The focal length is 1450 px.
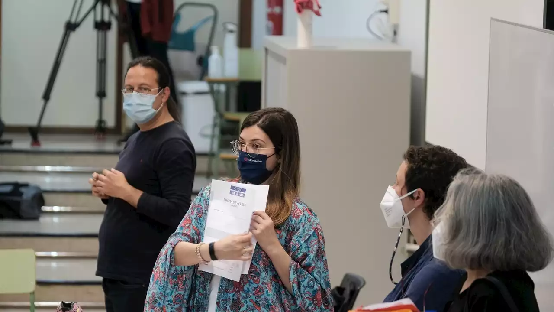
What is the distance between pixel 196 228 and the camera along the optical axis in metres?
3.98

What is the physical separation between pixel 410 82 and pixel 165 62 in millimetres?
5264

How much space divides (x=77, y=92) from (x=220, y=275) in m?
11.2

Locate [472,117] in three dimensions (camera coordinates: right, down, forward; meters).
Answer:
(0.78, -0.15, 5.75)

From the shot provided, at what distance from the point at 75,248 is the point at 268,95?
2136 millimetres

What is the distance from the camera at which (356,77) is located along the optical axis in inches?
290

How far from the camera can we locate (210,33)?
14.7 metres

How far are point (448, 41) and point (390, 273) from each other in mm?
2530

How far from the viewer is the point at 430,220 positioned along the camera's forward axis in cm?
379

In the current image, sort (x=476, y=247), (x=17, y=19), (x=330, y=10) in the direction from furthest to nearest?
(x=17, y=19), (x=330, y=10), (x=476, y=247)

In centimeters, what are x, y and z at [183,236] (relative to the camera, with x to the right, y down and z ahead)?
(-25, 22, 394)

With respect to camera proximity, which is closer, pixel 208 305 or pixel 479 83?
pixel 208 305

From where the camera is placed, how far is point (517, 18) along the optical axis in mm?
4812

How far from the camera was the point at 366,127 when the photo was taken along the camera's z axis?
7410mm

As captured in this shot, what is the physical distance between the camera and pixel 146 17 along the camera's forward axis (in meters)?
12.5

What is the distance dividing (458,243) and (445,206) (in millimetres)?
167

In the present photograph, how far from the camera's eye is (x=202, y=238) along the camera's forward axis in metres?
3.95

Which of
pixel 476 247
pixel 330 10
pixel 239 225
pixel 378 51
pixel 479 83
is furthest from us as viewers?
pixel 330 10

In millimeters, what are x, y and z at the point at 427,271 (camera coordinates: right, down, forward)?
(371, 285, 3564)

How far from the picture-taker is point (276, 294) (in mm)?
3859

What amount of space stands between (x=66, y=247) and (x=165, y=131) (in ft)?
17.3

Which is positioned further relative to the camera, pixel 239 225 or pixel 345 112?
pixel 345 112
